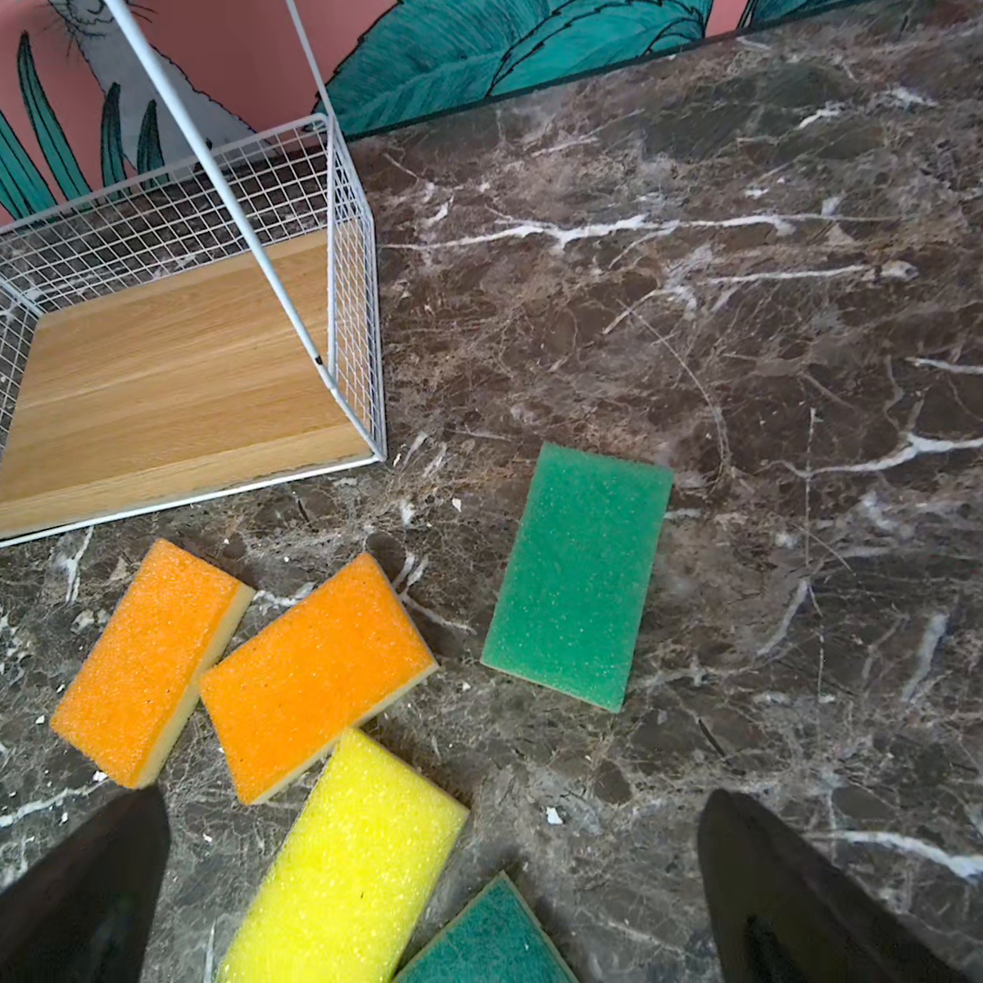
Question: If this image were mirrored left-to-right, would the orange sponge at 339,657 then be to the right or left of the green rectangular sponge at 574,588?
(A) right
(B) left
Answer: (A) right

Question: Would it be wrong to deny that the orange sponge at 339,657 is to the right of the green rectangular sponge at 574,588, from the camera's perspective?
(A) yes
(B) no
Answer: (B) no

